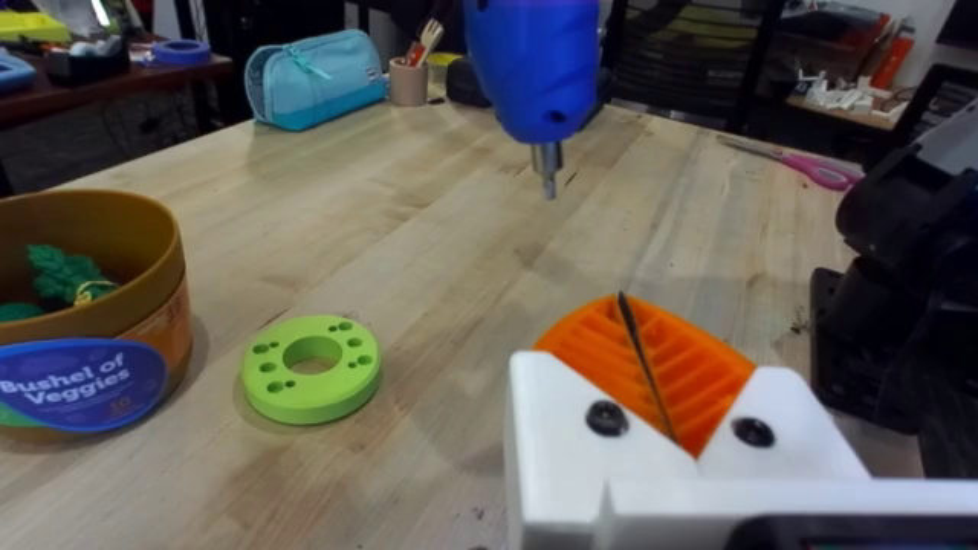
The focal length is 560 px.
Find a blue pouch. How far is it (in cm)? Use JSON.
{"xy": [312, 77], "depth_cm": 71.6}
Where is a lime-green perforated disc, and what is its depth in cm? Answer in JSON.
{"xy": [310, 367], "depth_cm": 37.2}
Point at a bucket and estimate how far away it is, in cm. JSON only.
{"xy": [92, 312], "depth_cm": 28.0}
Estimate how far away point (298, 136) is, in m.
0.680
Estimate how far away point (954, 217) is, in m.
0.328
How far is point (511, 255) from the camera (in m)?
0.513
